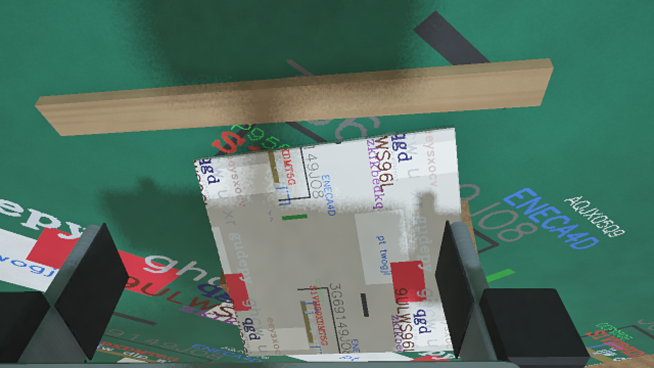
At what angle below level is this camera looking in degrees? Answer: 37
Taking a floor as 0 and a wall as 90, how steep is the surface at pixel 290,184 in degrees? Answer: 34
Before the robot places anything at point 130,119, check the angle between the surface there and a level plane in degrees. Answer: 0
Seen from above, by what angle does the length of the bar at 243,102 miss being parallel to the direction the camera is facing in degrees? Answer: 81
